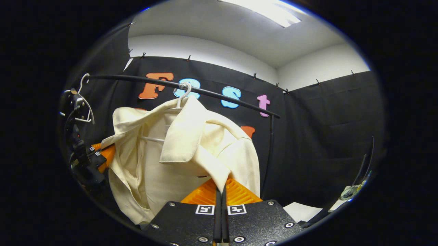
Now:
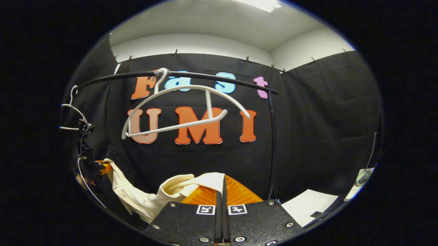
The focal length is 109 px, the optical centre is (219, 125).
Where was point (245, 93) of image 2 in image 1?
[247, 109]
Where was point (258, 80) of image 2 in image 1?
[262, 98]
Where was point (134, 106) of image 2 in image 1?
[139, 106]
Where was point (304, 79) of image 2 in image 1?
[305, 101]
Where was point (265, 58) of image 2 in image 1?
[271, 75]
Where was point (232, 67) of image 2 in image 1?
[239, 82]
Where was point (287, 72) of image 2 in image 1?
[290, 92]
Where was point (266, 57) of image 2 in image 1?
[272, 74]
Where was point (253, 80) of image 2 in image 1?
[256, 97]
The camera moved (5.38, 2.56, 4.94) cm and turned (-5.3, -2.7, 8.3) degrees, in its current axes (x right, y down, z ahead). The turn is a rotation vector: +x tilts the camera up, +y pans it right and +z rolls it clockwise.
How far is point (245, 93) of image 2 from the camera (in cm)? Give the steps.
Same point in image 1: (247, 109)
Lens distortion: too large to triangulate
Estimated depth ≈ 102.3 cm
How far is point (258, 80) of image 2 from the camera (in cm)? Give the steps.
Same point in image 1: (262, 98)
Lens distortion: too large to triangulate
Estimated depth ≈ 108.4 cm
